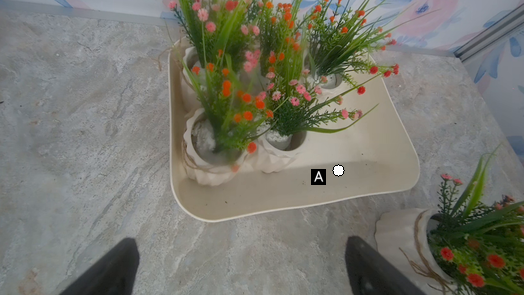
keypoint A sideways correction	Right 6.6 inches
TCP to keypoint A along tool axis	9.3 inches
